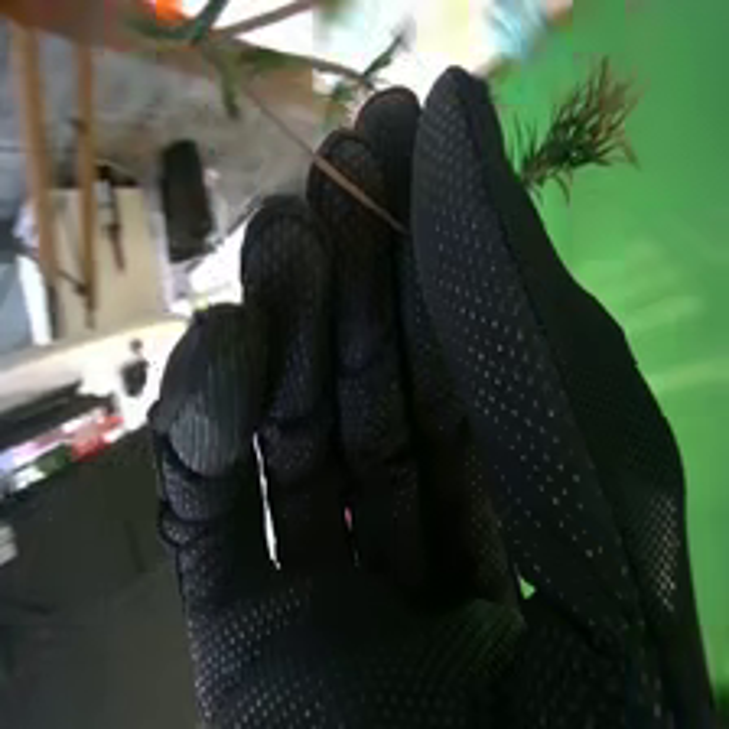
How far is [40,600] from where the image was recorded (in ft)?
2.333

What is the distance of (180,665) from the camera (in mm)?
848

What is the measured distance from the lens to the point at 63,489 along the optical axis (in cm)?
75.9

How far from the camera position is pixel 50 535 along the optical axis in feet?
2.411

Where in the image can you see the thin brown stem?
(310, 151)

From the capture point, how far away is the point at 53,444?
2.640ft

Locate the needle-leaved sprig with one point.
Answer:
(580, 135)

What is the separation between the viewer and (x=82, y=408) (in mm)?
839

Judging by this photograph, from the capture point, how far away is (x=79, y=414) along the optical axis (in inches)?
32.79

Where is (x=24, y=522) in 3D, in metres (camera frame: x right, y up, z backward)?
(-0.671, -0.176, -0.713)

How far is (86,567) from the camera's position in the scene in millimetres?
764
